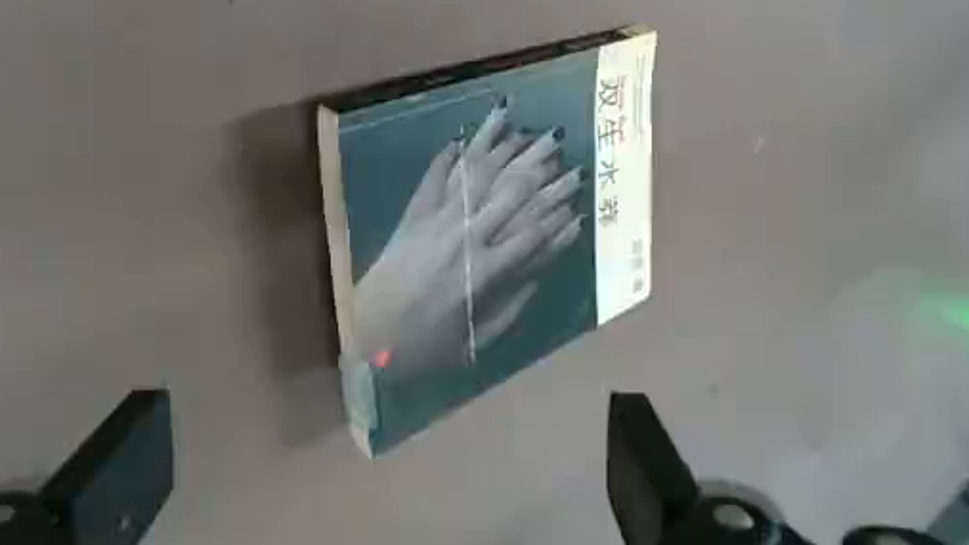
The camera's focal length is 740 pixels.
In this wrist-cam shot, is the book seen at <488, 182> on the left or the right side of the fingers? Pretty sure it's right.
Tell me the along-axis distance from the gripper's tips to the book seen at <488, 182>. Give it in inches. Around 7.7 in forward.
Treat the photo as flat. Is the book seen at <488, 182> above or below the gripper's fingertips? In the photo, the book seen at <488, 182> is above the gripper's fingertips.
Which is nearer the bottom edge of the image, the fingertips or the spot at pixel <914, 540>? The spot at pixel <914, 540> is nearer the bottom of the image than the fingertips.
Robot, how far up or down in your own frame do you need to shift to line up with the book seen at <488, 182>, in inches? A correction of 0.7 in up.
